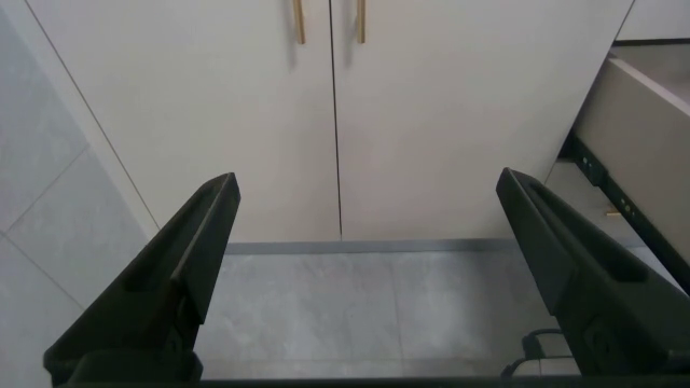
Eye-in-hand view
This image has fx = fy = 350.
The distance separating the surface at (424, 172) and the surface at (315, 327) is roughly 0.42 metres.
Measured from the camera, the farther of the surface at (406, 147) and the surface at (315, 327) is the surface at (315, 327).
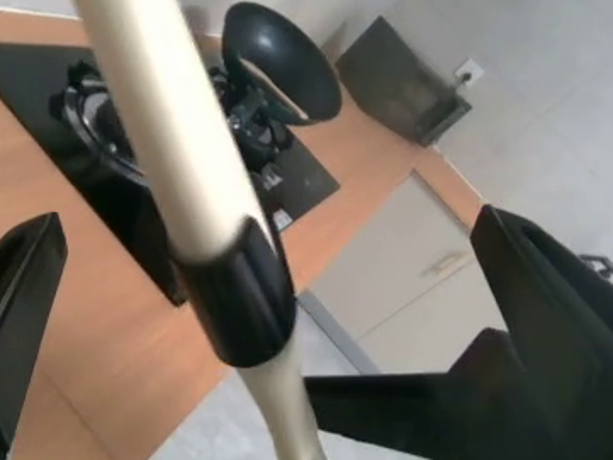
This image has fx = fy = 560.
The distance separating the surface at (148, 269) and the surface at (134, 226) is roughly 0.06 metres.
Measured from the camera, the farther of the surface at (421, 14) and the surface at (134, 226) is the surface at (421, 14).
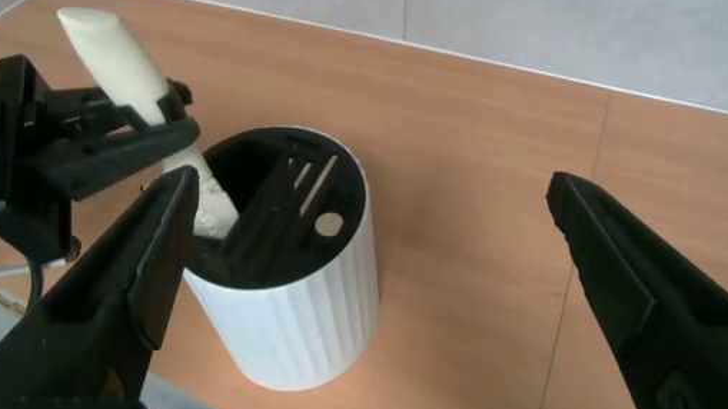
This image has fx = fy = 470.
The distance separating the surface at (498, 239) and the surface at (522, 329) is roughly 0.11 metres.
Measured from the camera, the farther of the surface at (522, 329) and the surface at (544, 67) is the surface at (544, 67).
